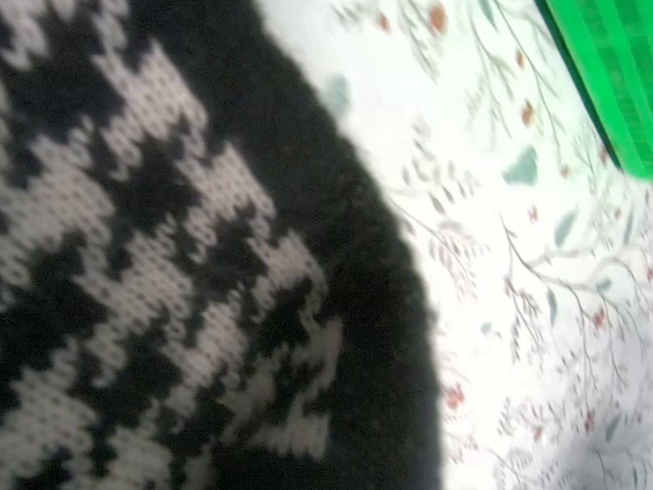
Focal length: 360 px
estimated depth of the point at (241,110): 10.8 cm
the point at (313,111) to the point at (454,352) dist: 12.9 cm
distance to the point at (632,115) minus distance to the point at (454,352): 4.2 cm
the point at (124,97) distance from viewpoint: 8.6 cm
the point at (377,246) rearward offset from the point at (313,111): 2.5 cm
